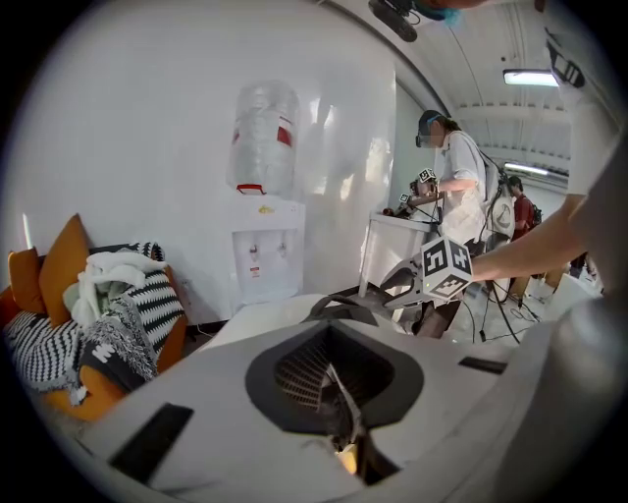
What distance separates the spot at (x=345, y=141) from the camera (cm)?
78.9 centimetres

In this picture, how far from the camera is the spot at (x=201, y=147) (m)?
0.461 metres

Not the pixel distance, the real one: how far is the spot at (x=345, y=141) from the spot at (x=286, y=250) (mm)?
755 millimetres

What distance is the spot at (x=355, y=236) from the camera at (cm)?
107.0 centimetres

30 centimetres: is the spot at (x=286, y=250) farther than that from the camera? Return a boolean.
True

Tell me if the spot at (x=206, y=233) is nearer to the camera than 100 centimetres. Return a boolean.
True

